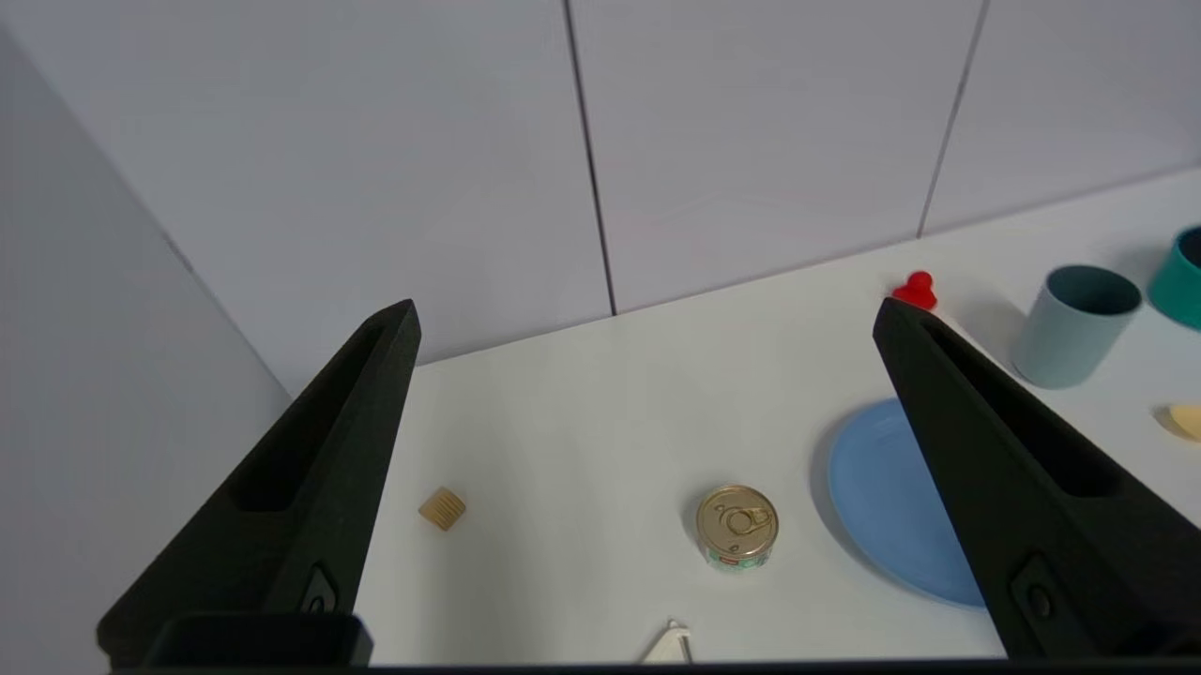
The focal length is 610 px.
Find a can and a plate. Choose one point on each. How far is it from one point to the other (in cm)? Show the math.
Can: pixel (736, 514), depth ≈ 49.4 cm
Plate: pixel (886, 498), depth ≈ 51.9 cm
Gap in the image plane ≈ 13.5 cm
Depth gap = 51.9 − 49.4 = 2.5 cm
Distance = √(gap in the image plane² + depth gap²) = √(13.5² + 2.5²) = 13.7 cm
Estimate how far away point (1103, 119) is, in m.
0.70
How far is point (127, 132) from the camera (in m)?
0.48
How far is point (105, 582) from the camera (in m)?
0.41
